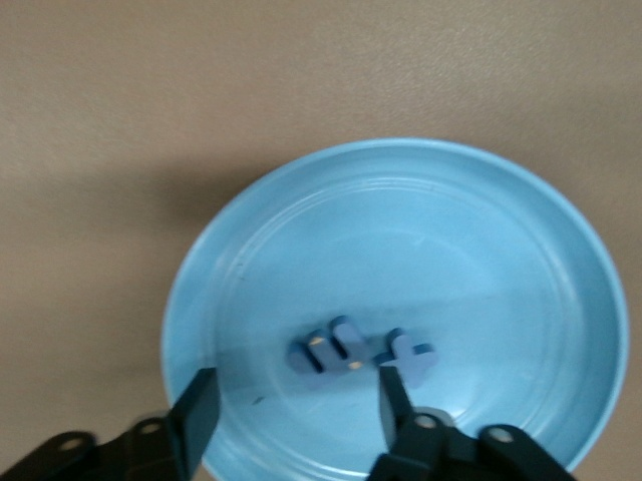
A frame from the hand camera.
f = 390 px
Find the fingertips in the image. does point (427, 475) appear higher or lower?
Lower.
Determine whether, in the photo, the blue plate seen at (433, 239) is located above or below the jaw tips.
Above.
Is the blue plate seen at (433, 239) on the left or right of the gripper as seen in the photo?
Right.
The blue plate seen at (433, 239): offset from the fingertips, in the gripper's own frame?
Right 6.0 cm, up 5.9 cm, forward 1.5 cm.
